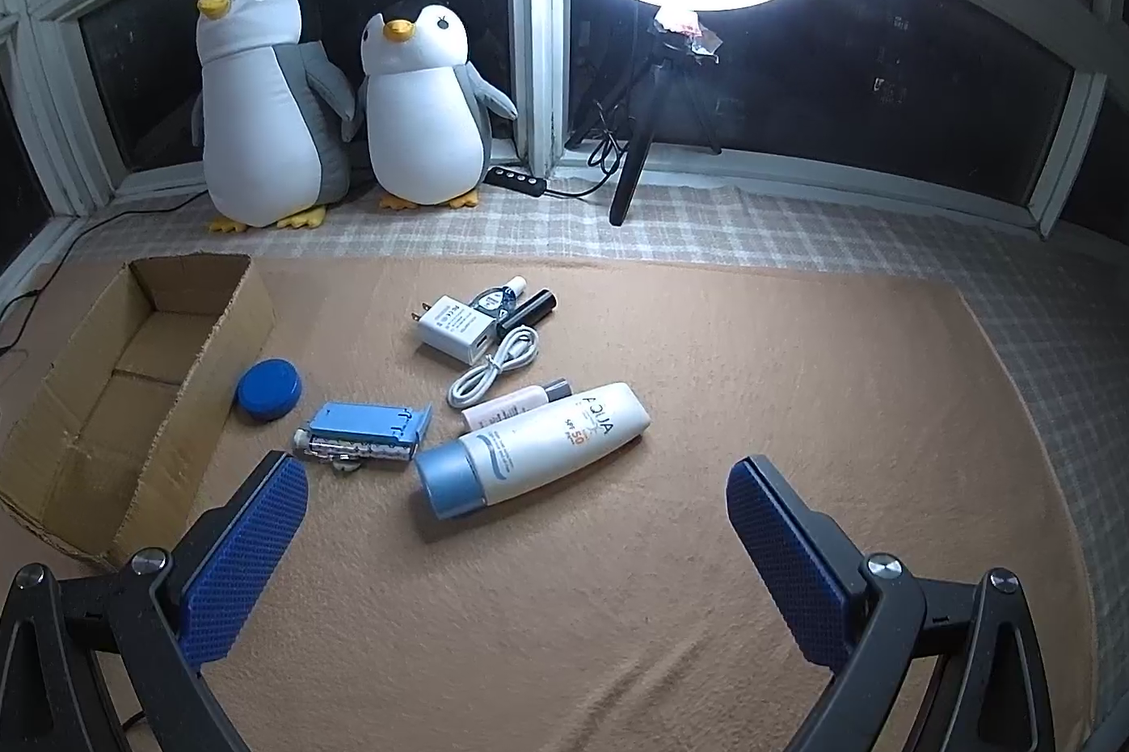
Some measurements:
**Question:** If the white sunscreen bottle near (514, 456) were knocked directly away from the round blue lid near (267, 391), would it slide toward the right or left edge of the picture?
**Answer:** right

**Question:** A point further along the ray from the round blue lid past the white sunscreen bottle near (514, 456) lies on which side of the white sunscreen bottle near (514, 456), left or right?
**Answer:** right

